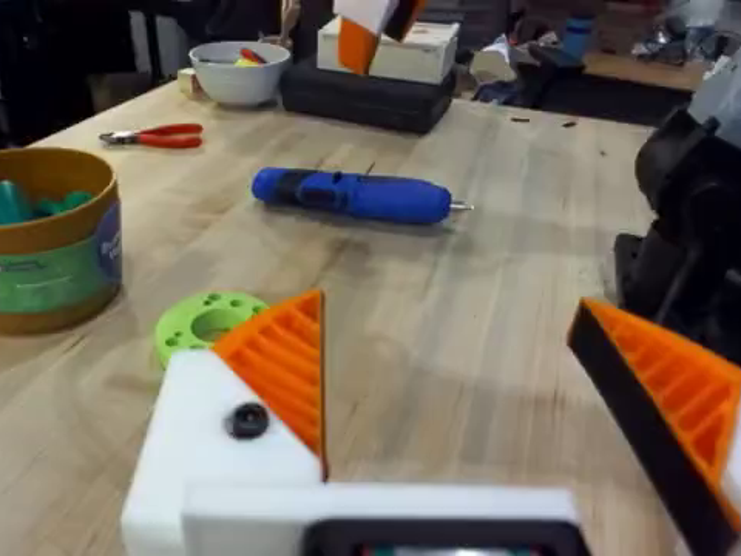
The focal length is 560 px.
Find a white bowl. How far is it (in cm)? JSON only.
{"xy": [238, 85], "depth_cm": 82.0}
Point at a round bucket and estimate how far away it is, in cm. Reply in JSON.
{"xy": [33, 271], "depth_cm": 38.6}
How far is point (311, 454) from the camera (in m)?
0.13
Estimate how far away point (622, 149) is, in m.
0.77
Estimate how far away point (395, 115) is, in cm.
78.6
